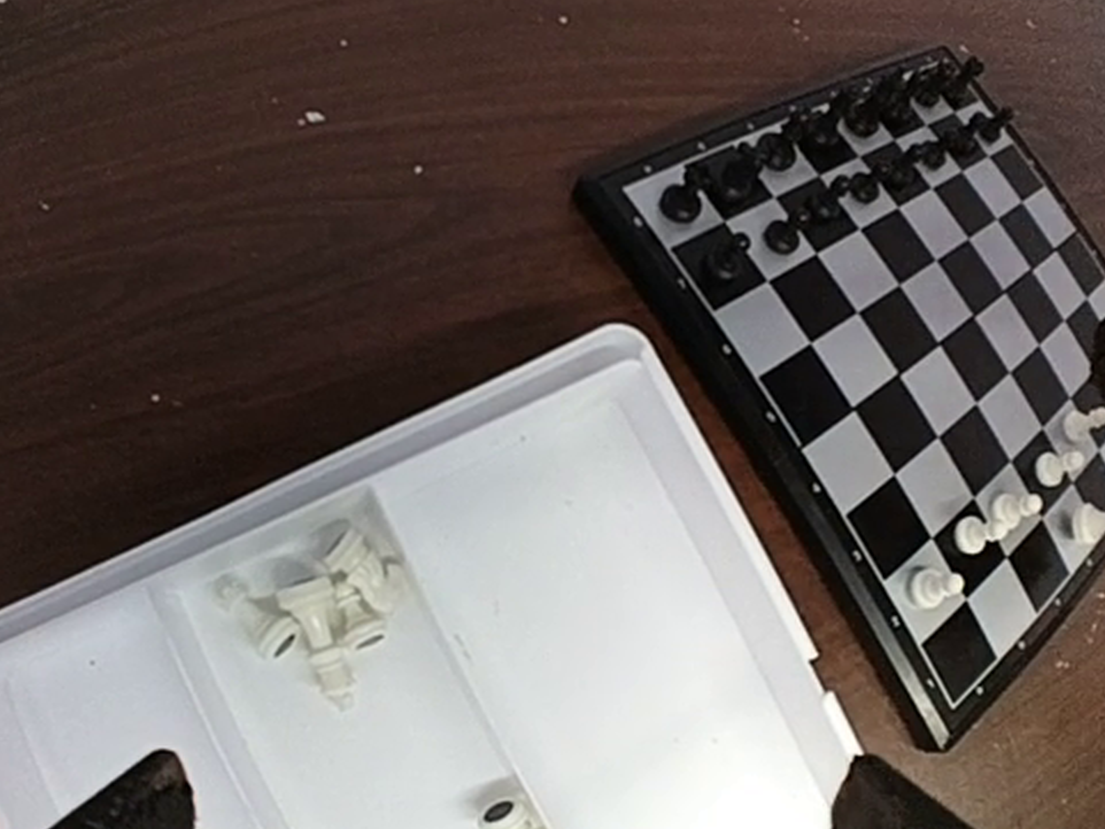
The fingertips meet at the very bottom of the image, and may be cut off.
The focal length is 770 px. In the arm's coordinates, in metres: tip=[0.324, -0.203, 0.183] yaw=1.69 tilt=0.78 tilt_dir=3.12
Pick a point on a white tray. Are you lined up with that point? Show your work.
White tray: pixel (596, 651)
Going straight down, the gripper lands at: (448, 729)
Error right in the image ~ 0.052 m
Error up in the image ~ 0.028 m
Image right, in the arm's axes = (cos(yaw), sin(yaw)) = (cos(1.69), sin(1.69)) = (-0.119, 0.993)
Image up, in the arm's axes = (-sin(yaw), cos(yaw)) = (-0.993, -0.119)
Move = error right * image right + error up * image up = 0.052 * (-0.119, 0.993) + 0.028 * (-0.993, -0.119) = (-0.034, 0.048) m
Target = tip + move = (0.324, -0.203) + (-0.034, 0.048) = (0.290, -0.155) m
Length of the move = sqrt((-0.034)**2 + 0.048**2) = 0.059 m
Lined up (within 0.02 m)? 0.059 >= 0.02, so no
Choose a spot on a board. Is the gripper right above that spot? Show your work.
Board: pixel (892, 363)
Going straight down, the gripper lands at: (448, 729)
Error right in the image ~ 0.185 m
Error up in the image ~ 0.141 m
Image right, in the arm's axes = (cos(yaw), sin(yaw)) = (cos(1.69), sin(1.69)) = (-0.119, 0.993)
Image up, in the arm's axes = (-sin(yaw), cos(yaw)) = (-0.993, -0.119)
Move = error right * image right + error up * image up = 0.185 * (-0.119, 0.993) + 0.141 * (-0.993, -0.119) = (-0.162, 0.167) m
Target = tip + move = (0.324, -0.203) + (-0.162, 0.167) = (0.162, -0.036) m
Length of the move = sqrt((-0.162)**2 + 0.167**2) = 0.233 m
Lined up (within 0.02 m)? 0.233 >= 0.02, so no
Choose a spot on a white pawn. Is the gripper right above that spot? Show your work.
White pawn: pixel (1051, 467)
Going straight down, the gripper lands at: (448, 729)
Error right in the image ~ 0.270 m
Error up in the image ~ 0.095 m
Image right, in the arm's axes = (cos(yaw), sin(yaw)) = (cos(1.69), sin(1.69)) = (-0.119, 0.993)
Image up, in the arm's axes = (-sin(yaw), cos(yaw)) = (-0.993, -0.119)
Move = error right * image right + error up * image up = 0.270 * (-0.119, 0.993) + 0.095 * (-0.993, -0.119) = (-0.126, 0.257) m
Target = tip + move = (0.324, -0.203) + (-0.126, 0.257) = (0.198, 0.054) m
Length of the move = sqrt((-0.126)**2 + 0.257**2) = 0.286 m
Lined up (within 0.02 m)? 0.286 >= 0.02, so no
